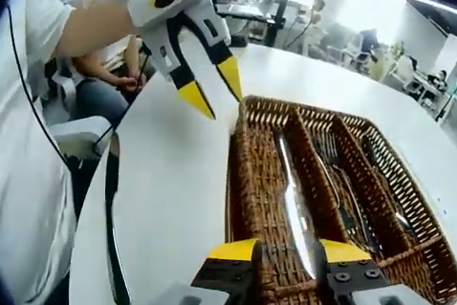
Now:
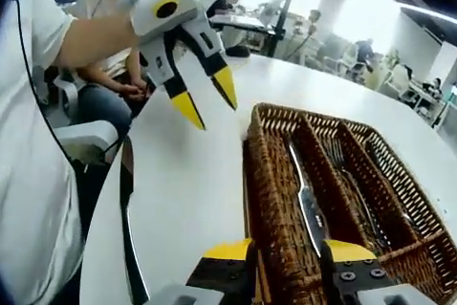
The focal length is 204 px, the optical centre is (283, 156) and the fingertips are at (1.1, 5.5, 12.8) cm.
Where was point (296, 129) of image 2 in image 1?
[288, 123]
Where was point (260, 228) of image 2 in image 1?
[240, 231]
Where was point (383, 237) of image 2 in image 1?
[375, 241]
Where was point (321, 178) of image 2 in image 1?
[310, 175]
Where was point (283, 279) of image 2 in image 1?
[259, 288]
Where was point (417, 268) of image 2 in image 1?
[409, 275]
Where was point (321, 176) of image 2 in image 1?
[310, 173]
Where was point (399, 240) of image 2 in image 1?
[391, 245]
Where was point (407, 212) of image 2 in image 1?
[403, 213]
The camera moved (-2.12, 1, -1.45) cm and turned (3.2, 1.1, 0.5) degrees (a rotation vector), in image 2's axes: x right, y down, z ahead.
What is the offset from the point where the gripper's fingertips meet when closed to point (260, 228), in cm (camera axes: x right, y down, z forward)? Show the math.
Match in image 1: (240, 231)
Lens distortion: too large to triangulate
Depth by eye ≈ 19.7 cm
Right of the camera ≈ -2.4 cm
Down from the camera ≈ 7.3 cm
Offset = (right, down, depth) − fingertips = (-2.4, 7.3, 19.7) − (1.1, 5.5, 12.8) = (-3.5, 1.8, 6.9) cm
Would the fingertips close on that exact spot? no
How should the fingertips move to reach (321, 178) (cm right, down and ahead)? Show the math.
Match in image 1: (310, 175)
Lens distortion: small
Without the rotation = (310, 175) rotated by (-3.2, -1.1, -0.5) degrees = (306, 186)
Parallax in x = 306 − 321 = -15 px
Pixels from centre = 306 − 283 = 23 px
Depth = (focal length × move right − pixels from centre × move ahead) / parallax = (204 × (-2.12) − 23 × (-1.45)) / (-15) = (-432.48 − (-33.35)) / (-15) = -399.13 / (-15) = 26.6 cm
Right of the camera = (x − centre x) × depth / focal length = (321 − 283) × 26.6 / 204 = 5.0 cm
Down from the camera = (y − centre y) × depth / focal length = (178 − 156) × 26.6 / 204 = 2.9 cm
Offset = (right, down, depth) − fingertips = (5.0, 2.9, 26.6) − (1.1, 5.5, 12.8) = (3.9, -2.6, 13.8) cm
Would the fingertips close on that exact spot? no
